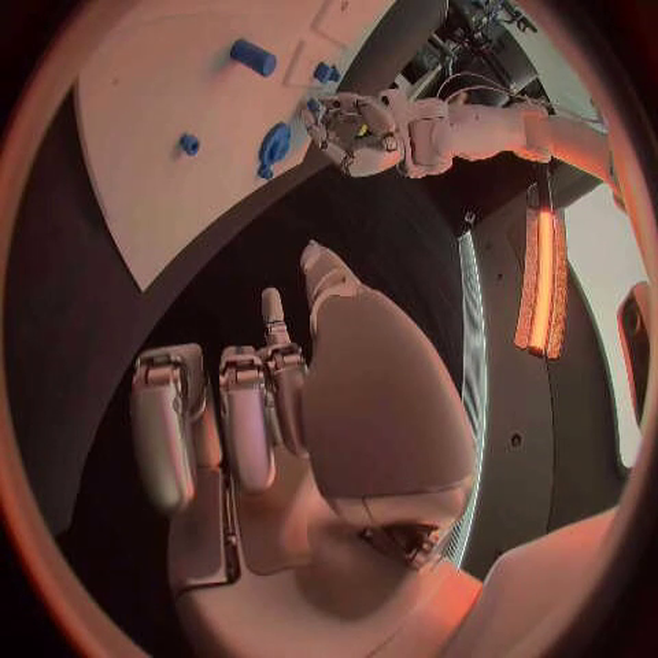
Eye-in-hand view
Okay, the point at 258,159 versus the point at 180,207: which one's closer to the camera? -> The point at 180,207
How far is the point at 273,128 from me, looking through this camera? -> 20 cm
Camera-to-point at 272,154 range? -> 23 cm
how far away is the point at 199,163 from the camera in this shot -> 14 cm
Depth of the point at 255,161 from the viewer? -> 23 cm
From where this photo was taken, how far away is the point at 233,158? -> 18 cm
